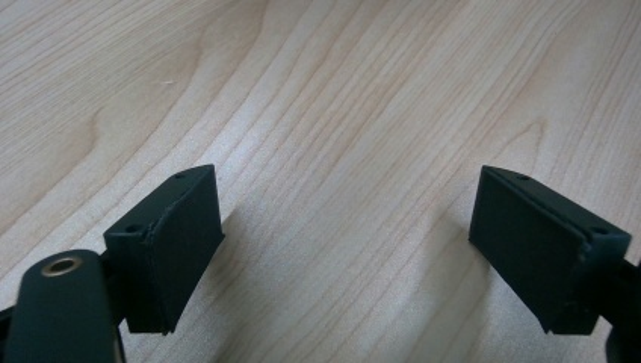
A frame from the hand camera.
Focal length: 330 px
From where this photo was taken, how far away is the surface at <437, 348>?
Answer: 8.8 centimeters
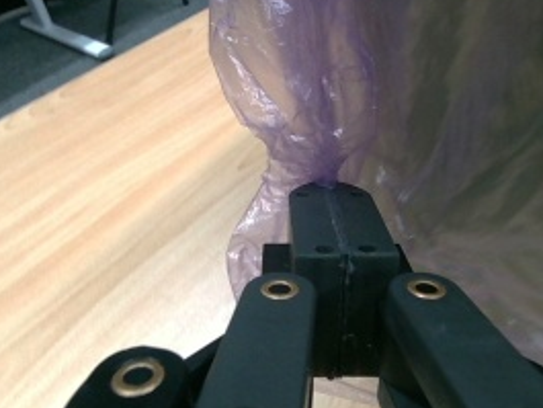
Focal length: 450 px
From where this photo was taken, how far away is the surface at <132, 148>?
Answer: 31.0 centimeters
